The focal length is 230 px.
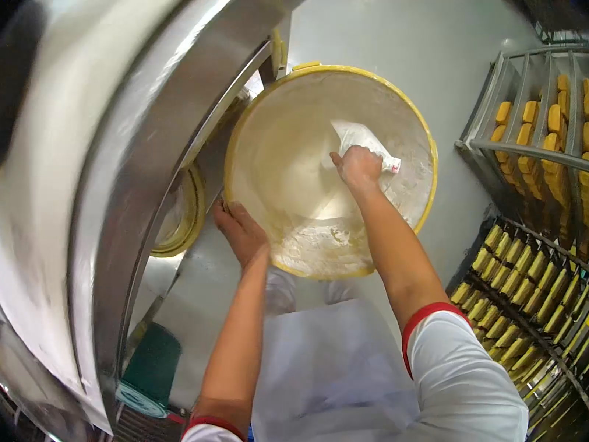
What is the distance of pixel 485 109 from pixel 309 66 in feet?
3.346

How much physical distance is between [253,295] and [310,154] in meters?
0.566

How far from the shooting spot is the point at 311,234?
68.8 cm

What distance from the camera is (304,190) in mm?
818

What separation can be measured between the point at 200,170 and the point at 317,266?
51.5 cm

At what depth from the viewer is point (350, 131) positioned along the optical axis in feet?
1.765

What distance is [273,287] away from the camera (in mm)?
810

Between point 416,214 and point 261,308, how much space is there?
395mm

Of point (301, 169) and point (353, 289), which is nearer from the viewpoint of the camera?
point (353, 289)

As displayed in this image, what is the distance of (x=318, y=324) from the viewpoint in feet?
1.832

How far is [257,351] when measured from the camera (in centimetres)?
34.2

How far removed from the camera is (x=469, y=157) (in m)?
0.890

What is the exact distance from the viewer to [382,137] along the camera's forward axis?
1.910ft

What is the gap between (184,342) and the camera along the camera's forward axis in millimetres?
1340

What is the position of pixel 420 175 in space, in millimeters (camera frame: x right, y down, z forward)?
(299, -109, 474)

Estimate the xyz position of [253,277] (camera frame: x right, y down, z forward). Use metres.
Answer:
(-0.070, 0.097, 0.377)

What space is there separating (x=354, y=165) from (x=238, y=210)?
0.874 ft

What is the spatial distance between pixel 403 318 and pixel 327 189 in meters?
0.624

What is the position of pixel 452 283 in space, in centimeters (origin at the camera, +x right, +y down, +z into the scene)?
(104.4, 41.2, 120.0)
